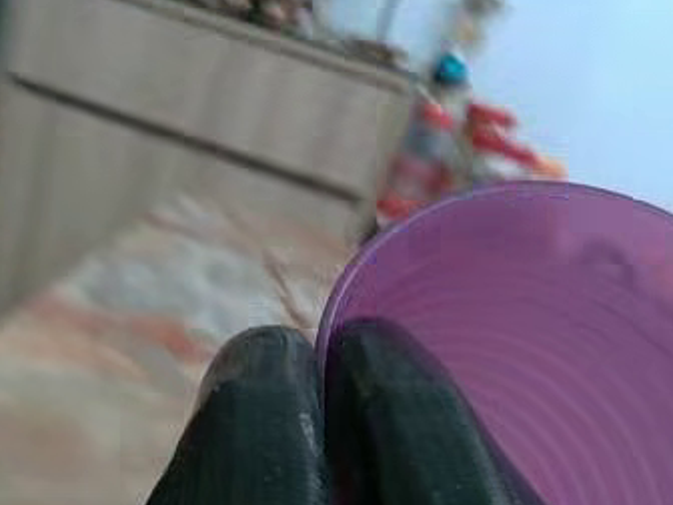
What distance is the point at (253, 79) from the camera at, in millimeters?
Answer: It's 1070 mm away.
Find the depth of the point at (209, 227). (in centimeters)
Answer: 77.0 cm, roughly.
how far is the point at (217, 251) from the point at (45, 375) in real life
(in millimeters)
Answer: Straight line: 302 mm.
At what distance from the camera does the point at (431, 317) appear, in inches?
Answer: Roughly 5.0 in.
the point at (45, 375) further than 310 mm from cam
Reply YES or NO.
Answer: YES
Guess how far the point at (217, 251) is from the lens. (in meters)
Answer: Approximately 0.711 m.
